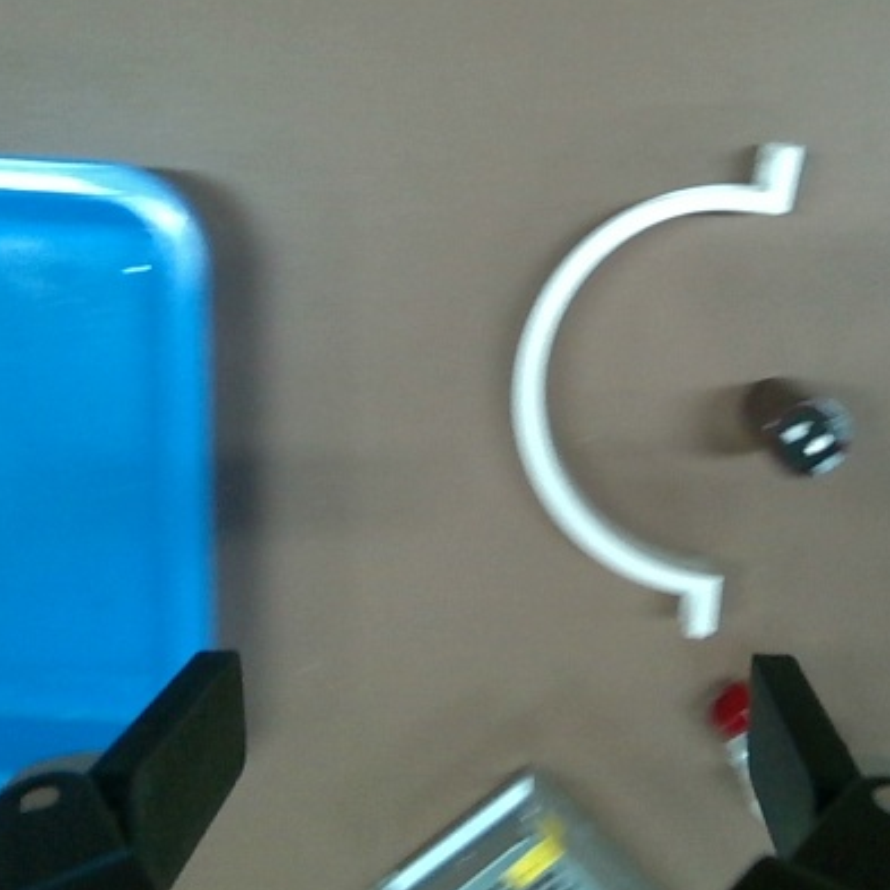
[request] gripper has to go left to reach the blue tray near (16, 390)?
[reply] Yes.
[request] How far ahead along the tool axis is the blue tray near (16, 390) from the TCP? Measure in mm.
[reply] Around 199 millimeters.
